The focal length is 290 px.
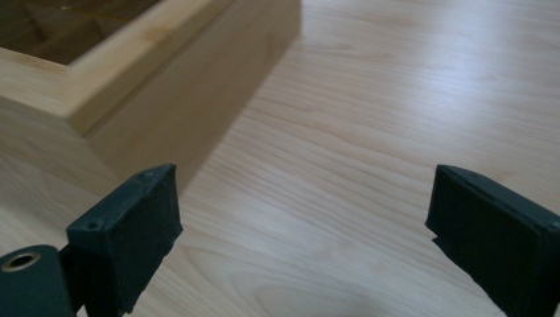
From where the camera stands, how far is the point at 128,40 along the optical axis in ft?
0.441

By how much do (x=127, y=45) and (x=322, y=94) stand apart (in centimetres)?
14.3

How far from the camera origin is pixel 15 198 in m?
0.188

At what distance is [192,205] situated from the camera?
0.175 meters

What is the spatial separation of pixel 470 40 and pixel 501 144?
12.7 centimetres

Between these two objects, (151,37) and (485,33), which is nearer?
(151,37)

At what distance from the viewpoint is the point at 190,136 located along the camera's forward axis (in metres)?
0.176

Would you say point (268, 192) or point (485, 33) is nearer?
point (268, 192)

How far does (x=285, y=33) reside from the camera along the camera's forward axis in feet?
0.849

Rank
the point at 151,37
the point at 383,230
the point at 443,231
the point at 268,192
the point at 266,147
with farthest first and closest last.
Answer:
1. the point at 266,147
2. the point at 268,192
3. the point at 383,230
4. the point at 151,37
5. the point at 443,231

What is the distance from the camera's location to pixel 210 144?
199 mm

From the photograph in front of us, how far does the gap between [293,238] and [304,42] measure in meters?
0.196

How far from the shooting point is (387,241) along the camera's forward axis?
0.153 meters

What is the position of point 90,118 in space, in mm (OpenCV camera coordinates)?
(-76, -16, 114)

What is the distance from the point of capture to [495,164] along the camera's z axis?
177 millimetres

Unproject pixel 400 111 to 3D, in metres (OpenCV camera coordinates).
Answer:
(0.089, -0.034, 0.210)

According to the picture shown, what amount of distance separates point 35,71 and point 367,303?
0.182m

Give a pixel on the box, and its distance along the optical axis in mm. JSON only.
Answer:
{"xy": [164, 85], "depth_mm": 145}
